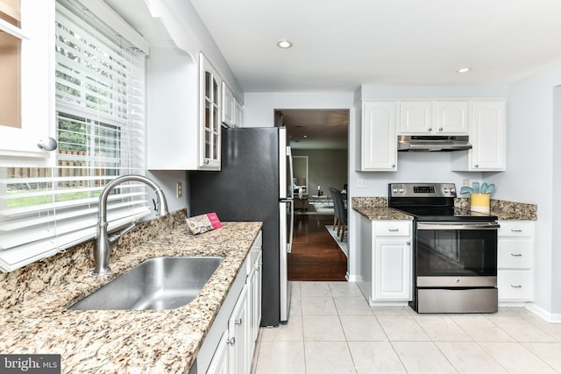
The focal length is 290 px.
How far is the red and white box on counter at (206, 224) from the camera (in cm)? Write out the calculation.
Edge pixels: (188, 228), (219, 219)
Physical size: about 22.1 cm
Size in pixels = sqrt((219 - 188)^2 + (228 - 219)^2) = 32 px
Depth = focal length * physical size / size in pixels = 290 * 22.1 / 32 = 200.3 cm
